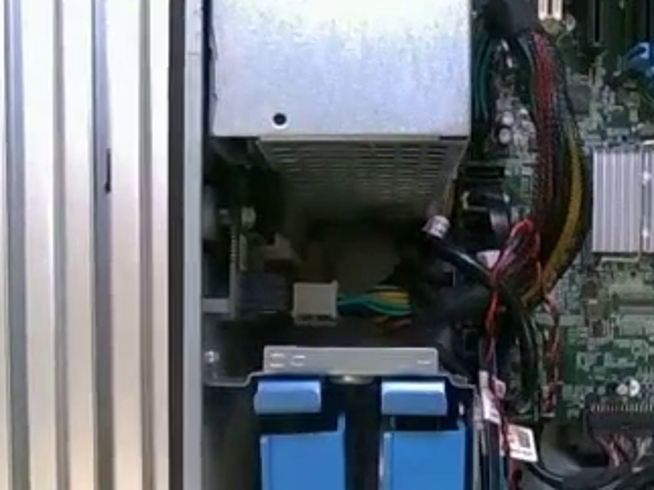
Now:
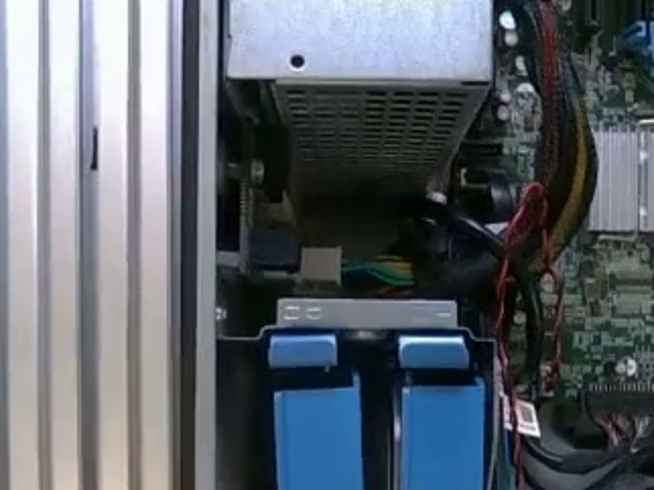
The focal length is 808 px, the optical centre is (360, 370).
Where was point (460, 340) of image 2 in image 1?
[440, 387]
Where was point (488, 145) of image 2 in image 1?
[490, 167]
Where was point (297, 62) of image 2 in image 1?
[279, 119]
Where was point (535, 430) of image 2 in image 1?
[532, 454]
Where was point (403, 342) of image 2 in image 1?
[385, 389]
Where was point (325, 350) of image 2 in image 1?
[309, 397]
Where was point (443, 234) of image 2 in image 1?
[441, 263]
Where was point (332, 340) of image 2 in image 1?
[316, 386]
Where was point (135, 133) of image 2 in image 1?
[146, 157]
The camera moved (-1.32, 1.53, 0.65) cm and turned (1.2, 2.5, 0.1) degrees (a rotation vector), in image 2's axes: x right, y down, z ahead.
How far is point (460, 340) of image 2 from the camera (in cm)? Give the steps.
Match in image 1: (440, 387)
Lens distortion: small
With the camera's turn undone = (440, 387) rotated by (-1.2, -2.5, -0.1) degrees = (405, 404)
Disparity in y = 404 - 340 = 64 px
Pixels from centre = 404 - 370 = 34 px
Depth = (focal length · move down - pixels from centre · move ahead) / disparity = (808 · 1.53 - 34 · 0.65) / 64 = (1236.24 - 22.1) / 64 = 1214.14 / 64 = 19.0 cm
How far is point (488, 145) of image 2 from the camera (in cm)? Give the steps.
Match in image 1: (490, 167)
Lens distortion: small
With the camera's turn undone = (490, 167) rotated by (-1.2, -2.5, -0.1) degrees = (453, 186)
Disparity in y = 186 - 145 = 41 px
Pixels from centre = 186 - 370 = -184 px
Depth = (focal length · move down - pixels from centre · move ahead) / disparity = (808 · 1.53 - (-184) · 0.65) / 41 = (1236.24 - (-119.6)) / 41 = 1355.84 / 41 = 33.1 cm
